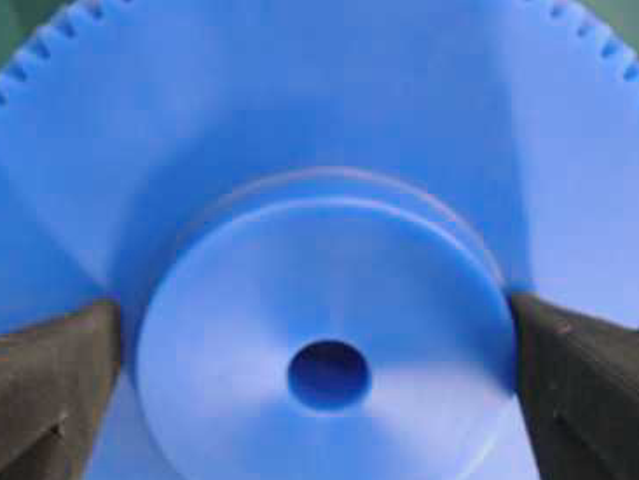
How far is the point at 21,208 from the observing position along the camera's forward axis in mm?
159

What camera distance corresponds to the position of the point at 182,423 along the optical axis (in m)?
0.157

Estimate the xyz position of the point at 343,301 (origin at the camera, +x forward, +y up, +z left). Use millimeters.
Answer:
(149, -8, -3)

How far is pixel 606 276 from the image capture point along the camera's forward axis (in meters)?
0.163

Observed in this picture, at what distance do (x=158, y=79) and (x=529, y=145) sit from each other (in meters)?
0.052

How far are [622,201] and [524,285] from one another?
0.061 ft

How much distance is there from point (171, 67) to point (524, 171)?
0.051 m

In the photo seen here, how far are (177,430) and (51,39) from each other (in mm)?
57

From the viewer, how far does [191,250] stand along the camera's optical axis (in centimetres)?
14.7

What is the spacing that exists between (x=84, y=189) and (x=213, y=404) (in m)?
0.036

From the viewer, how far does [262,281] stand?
148mm

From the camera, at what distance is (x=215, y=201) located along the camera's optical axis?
0.158 m

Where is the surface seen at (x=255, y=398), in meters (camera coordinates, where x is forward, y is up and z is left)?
(0.156, -0.022, 0.009)

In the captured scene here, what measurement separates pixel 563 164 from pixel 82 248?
7.0 centimetres

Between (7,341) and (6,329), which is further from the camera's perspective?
(6,329)

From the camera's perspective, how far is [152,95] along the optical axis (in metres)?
0.153

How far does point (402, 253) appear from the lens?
146 mm

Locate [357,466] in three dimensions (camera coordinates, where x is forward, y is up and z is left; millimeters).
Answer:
(159, -33, -5)

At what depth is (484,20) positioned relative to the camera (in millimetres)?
149
